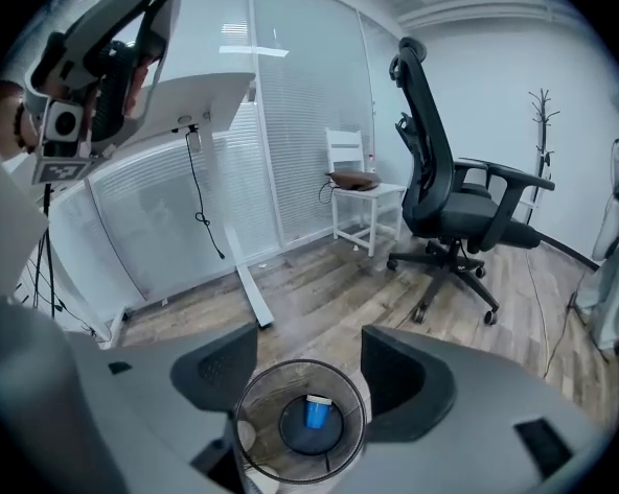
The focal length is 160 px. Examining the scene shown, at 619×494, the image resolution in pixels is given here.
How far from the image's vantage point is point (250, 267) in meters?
1.080

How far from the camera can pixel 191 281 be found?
0.906 metres

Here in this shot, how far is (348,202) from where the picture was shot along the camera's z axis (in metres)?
1.447

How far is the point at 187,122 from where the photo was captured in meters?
0.373

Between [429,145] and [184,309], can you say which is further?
[184,309]

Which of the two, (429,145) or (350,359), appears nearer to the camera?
(350,359)

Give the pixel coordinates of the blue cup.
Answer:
(318, 413)

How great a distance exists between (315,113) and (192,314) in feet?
5.000

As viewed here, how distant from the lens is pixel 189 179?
2.353ft

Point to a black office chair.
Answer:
(457, 200)

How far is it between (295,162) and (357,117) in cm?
75.7

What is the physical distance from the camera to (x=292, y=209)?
1.146 meters

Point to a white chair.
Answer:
[356,200]

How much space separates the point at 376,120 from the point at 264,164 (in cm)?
123.8

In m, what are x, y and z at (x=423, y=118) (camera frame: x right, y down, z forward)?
(0.500, -0.555, 0.479)

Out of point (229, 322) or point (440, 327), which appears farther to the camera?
point (229, 322)

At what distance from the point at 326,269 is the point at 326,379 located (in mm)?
626

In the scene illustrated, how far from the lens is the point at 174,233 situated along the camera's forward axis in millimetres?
761

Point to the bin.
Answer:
(254, 404)

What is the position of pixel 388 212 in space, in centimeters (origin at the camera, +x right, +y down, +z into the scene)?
(98.3, -42.8, 182.2)

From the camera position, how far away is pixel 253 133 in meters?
0.802
